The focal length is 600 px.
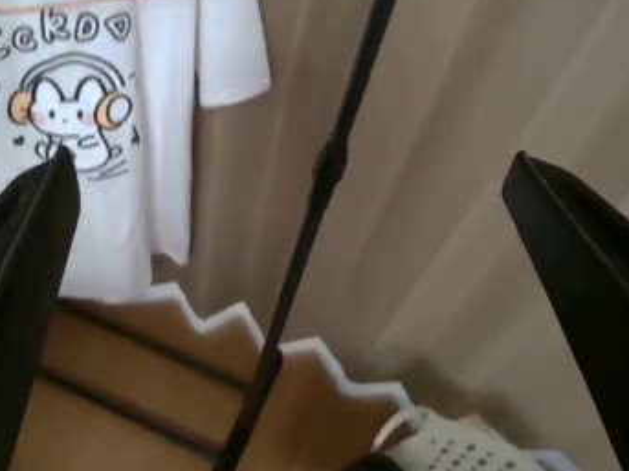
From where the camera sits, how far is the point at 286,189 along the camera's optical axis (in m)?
1.052

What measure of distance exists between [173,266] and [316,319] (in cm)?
33.4

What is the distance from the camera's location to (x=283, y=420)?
51.65 inches

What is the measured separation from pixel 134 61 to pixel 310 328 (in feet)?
2.632

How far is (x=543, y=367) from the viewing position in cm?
113.9

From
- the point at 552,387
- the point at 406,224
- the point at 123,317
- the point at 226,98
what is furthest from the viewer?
the point at 123,317

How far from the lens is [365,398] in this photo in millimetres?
1392

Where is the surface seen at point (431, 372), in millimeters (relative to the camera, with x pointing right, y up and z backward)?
(241, -284, -1293)

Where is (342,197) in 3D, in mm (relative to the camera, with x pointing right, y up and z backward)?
(45, 65, -1011)

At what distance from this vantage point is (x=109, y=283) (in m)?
1.002

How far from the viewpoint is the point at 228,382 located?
1.325 meters

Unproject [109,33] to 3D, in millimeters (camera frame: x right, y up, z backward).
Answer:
(-242, 239, -676)

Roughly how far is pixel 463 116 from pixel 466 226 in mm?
180

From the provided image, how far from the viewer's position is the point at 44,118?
0.730m

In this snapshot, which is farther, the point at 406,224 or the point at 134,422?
the point at 134,422

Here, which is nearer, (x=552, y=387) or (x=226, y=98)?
(x=226, y=98)

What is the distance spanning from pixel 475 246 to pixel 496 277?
9.1cm

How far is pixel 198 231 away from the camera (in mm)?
1122

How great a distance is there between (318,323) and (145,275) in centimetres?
46.0

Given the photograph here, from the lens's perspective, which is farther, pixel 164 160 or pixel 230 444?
pixel 230 444

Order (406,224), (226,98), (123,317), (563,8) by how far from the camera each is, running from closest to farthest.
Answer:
(563,8) → (226,98) → (406,224) → (123,317)

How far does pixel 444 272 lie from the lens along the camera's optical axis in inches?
40.26

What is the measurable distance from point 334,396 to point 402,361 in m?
0.183
